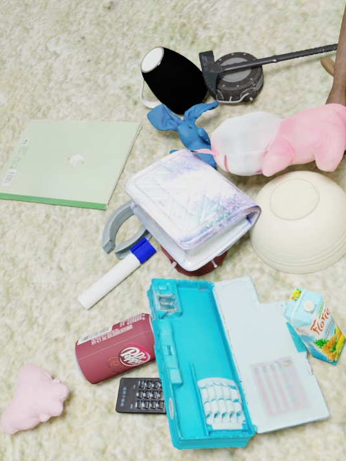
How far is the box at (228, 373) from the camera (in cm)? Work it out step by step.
Endpoints: (156, 362), (310, 364)
Physical span ~ 19.0 cm
Span in the image = sqrt((310 - 156)**2 + (364 - 362)**2) = 154 px
Focal length ~ 590 px
Depth = focal length * physical span / span in the image = 590 * 19.0 / 154 = 72.8 cm
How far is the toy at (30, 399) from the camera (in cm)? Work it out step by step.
Endpoints: (36, 365), (8, 434)
Physical span ~ 9.9 cm
Span in the image = sqrt((36 - 8)**2 + (434 - 365)**2) = 74 px
Depth = focal length * physical span / span in the image = 590 * 9.9 / 74 = 78.9 cm
